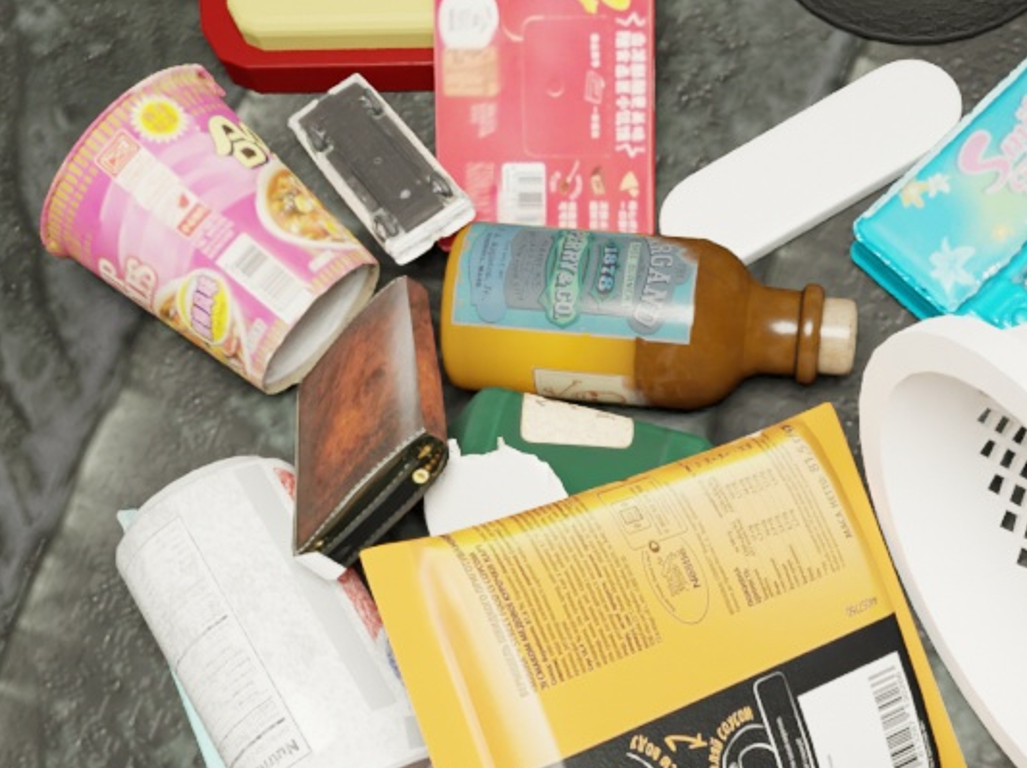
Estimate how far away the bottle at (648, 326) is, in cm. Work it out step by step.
Edges: (438, 308), (857, 339)
True size across the line of sight ≈ 16.4 cm
Apparent size = √((857 - 438)² + (339 - 308)²) = 420 px
Focal length ≈ 1770 px
Distance from the camera = focal length × true size / apparent size = 1770 × 16.4 / 420 = 69.1 cm
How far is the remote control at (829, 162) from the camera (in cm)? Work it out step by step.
Edges: (664, 234), (945, 71)
True size across the line of sight ≈ 13.4 cm
Apparent size = √((945 - 664)² + (234 - 71)²) = 325 px
Distance from the camera = focal length × true size / apparent size = 1770 × 13.4 / 325 = 73.0 cm
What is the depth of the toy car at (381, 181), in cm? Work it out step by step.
Edges: (322, 95), (439, 240)
True size across the line of sight ≈ 7.6 cm
Apparent size = √((439 - 322)² + (240 - 95)²) = 186 px
Distance from the camera = focal length × true size / apparent size = 1770 × 7.6 / 186 = 72.3 cm
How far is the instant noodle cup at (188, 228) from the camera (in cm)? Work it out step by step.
Edges: (84, 130), (337, 336)
True size across the line of sight ≈ 13.2 cm
Apparent size = √((337 - 84)² + (336 - 130)²) = 326 px
Distance from the camera = focal length × true size / apparent size = 1770 × 13.2 / 326 = 71.7 cm
